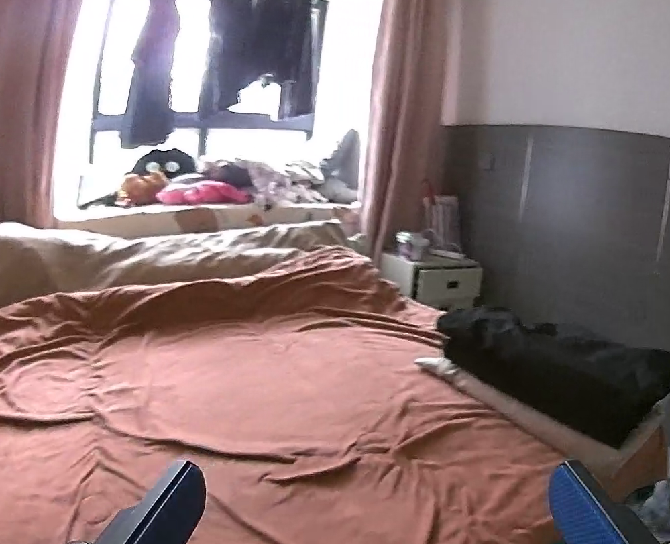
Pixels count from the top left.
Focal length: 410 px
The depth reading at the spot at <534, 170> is 164.2 cm.
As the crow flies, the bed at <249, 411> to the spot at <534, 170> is 159.6 cm.
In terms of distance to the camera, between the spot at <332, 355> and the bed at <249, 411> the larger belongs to the spot at <332, 355>.
